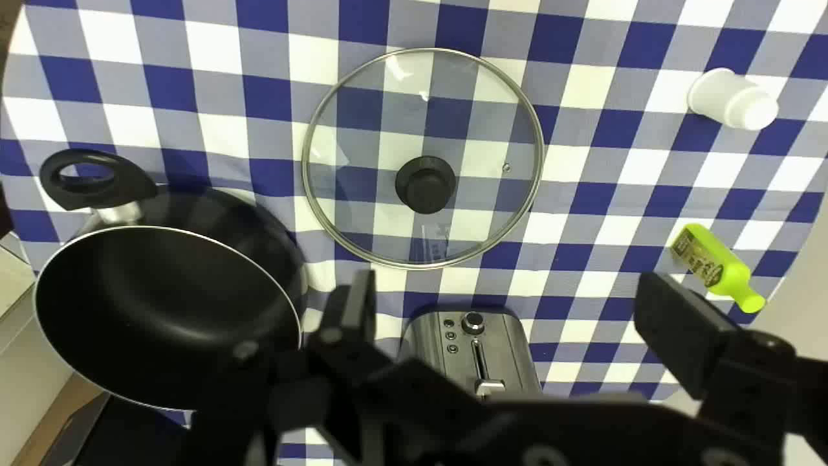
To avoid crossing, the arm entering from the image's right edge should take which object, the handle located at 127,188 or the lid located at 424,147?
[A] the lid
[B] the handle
[A] the lid
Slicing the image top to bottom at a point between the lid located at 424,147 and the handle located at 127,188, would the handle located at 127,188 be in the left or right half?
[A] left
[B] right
[A] left
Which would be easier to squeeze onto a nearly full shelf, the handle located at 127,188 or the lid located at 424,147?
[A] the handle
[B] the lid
[A] the handle
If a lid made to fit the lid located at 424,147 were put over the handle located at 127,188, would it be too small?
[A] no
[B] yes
[A] no
